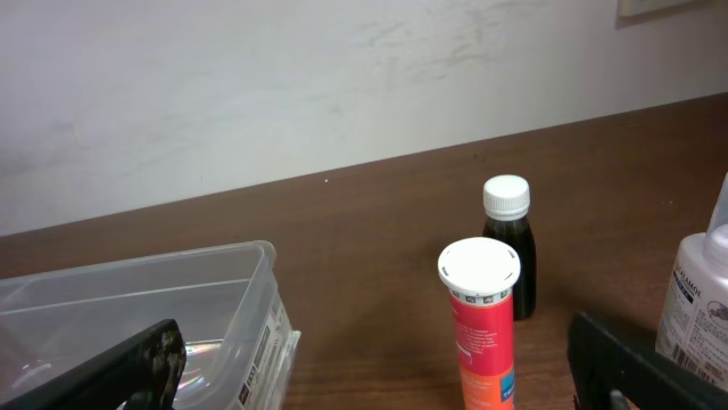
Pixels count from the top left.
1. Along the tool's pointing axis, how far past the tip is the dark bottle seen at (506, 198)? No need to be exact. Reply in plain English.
154 millimetres ahead.
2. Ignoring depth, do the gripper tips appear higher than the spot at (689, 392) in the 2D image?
Yes.
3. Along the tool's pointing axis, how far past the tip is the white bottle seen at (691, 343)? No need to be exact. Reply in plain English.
78 millimetres ahead.
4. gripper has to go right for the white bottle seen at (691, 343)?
yes
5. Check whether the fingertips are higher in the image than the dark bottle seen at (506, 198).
No.
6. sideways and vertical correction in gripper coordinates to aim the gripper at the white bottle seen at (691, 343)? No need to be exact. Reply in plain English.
Shift 177 millimetres right and 79 millimetres down.
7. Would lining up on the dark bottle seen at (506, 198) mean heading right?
yes
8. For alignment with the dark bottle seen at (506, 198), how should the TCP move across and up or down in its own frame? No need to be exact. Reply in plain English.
Move the gripper 96 millimetres right and 28 millimetres down.
